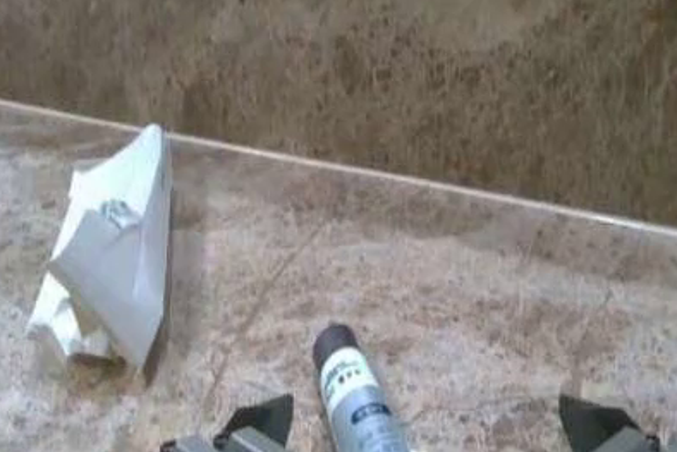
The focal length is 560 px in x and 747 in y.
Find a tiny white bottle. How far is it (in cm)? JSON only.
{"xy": [356, 408], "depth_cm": 21.8}
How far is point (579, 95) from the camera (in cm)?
32.2
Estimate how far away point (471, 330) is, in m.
0.277
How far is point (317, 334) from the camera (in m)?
0.278
